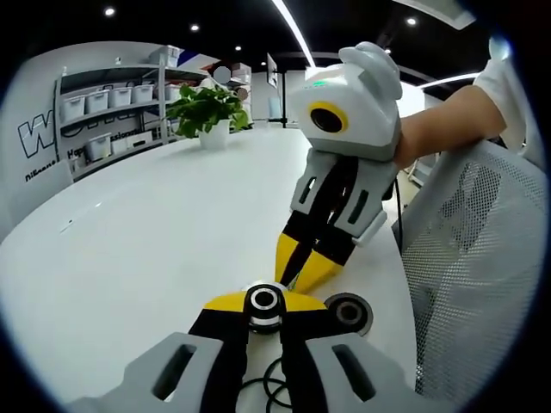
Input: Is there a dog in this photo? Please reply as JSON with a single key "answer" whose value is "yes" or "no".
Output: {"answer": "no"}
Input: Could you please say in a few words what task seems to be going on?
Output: Handling small round parts with two grippers
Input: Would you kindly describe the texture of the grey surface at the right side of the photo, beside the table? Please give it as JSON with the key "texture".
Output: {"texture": "mesh with small holes"}
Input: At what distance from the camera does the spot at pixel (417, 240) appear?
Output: around 0.18 meters
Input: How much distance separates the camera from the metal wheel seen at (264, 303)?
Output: around 0.12 meters
